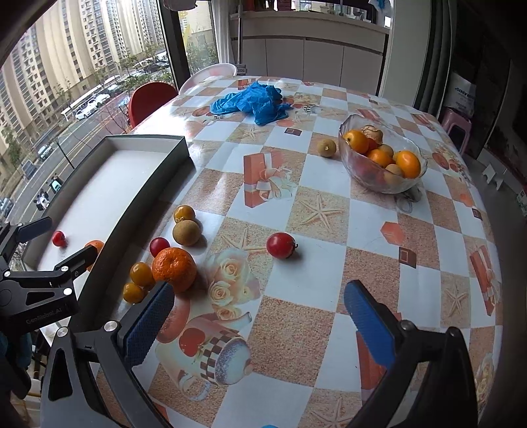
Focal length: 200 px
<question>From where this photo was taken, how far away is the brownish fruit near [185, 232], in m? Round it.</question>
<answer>About 0.18m</answer>
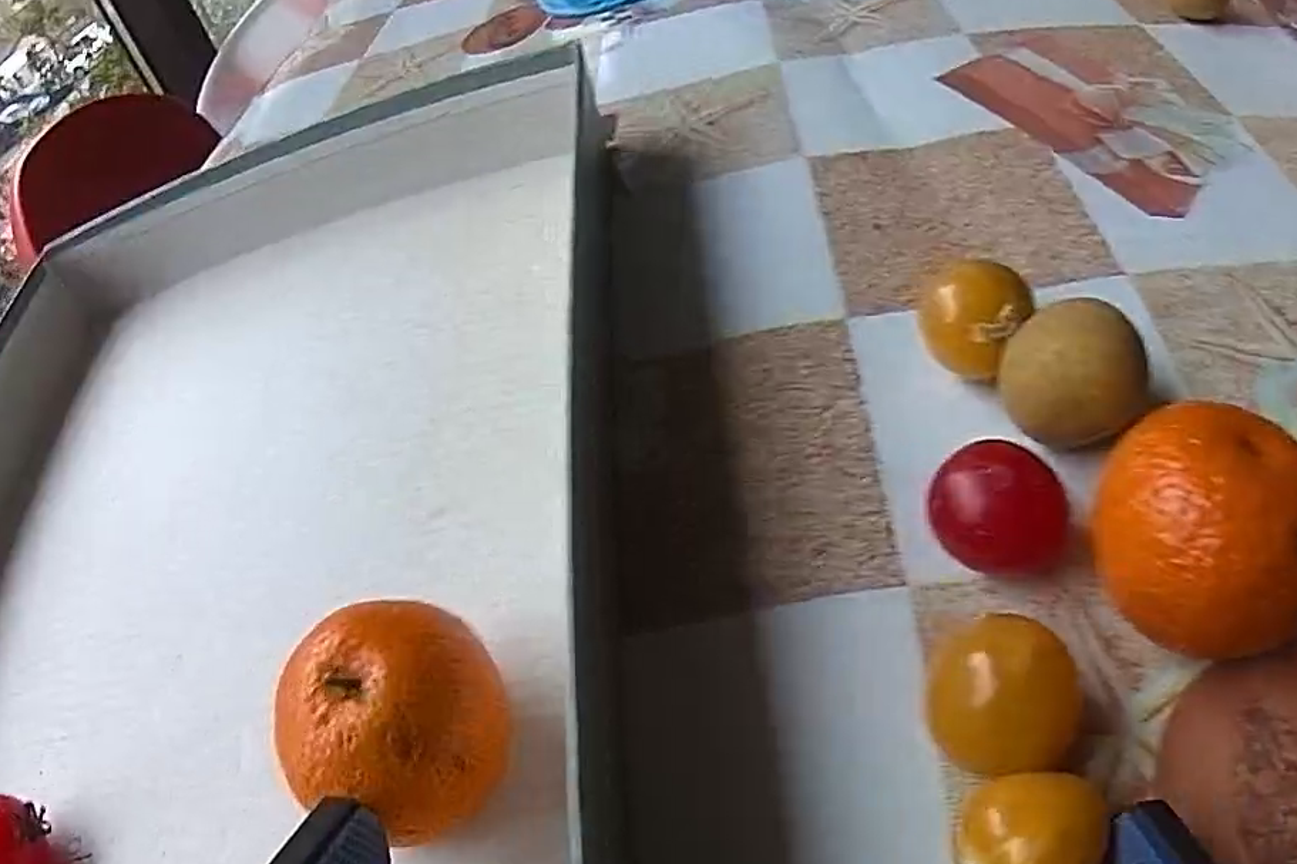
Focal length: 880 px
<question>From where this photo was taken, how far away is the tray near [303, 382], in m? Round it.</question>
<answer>About 0.20m</answer>
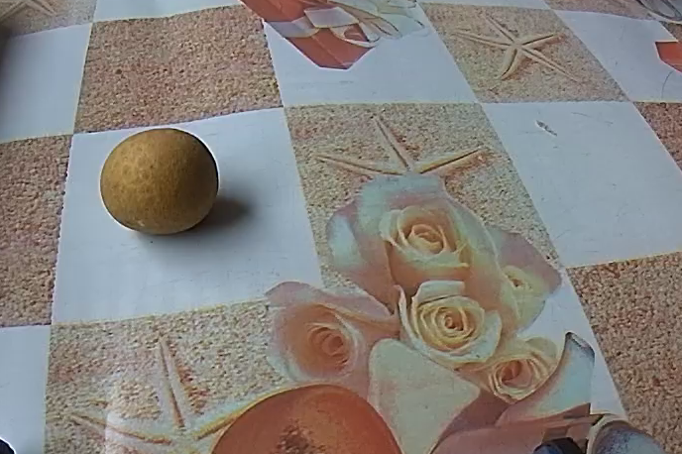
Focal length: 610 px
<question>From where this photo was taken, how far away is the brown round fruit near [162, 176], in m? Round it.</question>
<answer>About 0.13m</answer>
